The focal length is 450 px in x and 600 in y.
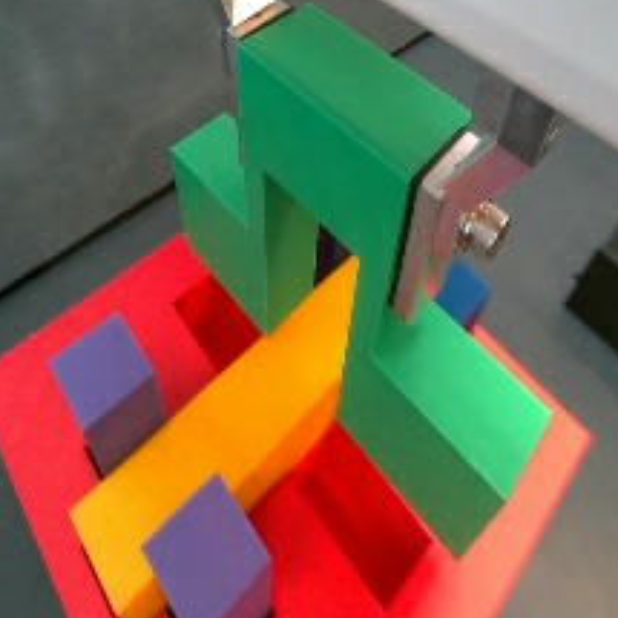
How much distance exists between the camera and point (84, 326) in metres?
0.246

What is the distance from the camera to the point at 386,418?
158mm

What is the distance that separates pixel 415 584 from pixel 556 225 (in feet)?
0.999

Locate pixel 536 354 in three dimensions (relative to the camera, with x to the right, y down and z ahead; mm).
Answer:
(165, 25, 328)

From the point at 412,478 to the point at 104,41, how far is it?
1.100 feet

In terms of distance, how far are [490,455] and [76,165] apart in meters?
0.329

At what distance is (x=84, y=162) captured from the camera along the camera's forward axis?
341 millimetres

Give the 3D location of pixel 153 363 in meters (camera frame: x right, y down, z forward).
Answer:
(-0.082, 0.022, 0.238)

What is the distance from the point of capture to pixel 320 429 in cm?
22.9

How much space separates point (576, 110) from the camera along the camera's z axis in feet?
0.211

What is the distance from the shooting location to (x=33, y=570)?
235mm

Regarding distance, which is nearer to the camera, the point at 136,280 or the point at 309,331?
the point at 309,331

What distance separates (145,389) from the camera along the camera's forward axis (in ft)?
0.569

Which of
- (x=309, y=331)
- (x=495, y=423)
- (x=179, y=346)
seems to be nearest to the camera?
(x=495, y=423)

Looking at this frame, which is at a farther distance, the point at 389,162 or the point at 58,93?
the point at 58,93

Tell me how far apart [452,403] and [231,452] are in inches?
3.68

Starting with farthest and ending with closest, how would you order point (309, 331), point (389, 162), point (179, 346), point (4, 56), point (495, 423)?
point (4, 56)
point (179, 346)
point (309, 331)
point (495, 423)
point (389, 162)

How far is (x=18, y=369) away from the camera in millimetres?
230

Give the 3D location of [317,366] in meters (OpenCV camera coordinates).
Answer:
(0.004, 0.020, 0.212)

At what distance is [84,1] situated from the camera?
335mm

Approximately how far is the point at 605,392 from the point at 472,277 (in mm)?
179

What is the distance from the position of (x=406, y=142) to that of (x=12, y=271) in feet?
1.030

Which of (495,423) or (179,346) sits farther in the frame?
(179,346)
